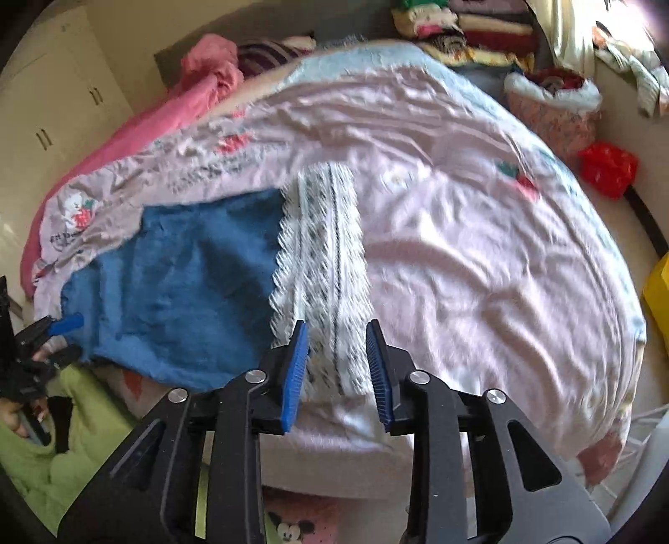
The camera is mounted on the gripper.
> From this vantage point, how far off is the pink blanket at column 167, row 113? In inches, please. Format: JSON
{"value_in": 28.3}
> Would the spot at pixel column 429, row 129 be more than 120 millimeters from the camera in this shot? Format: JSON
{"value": true}
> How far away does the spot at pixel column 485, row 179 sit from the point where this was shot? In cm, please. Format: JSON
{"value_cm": 22.3}
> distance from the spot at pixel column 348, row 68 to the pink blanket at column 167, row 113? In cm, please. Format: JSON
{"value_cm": 70.6}
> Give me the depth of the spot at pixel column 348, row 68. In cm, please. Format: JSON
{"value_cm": 70.8}
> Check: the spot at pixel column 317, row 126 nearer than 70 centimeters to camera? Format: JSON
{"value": true}
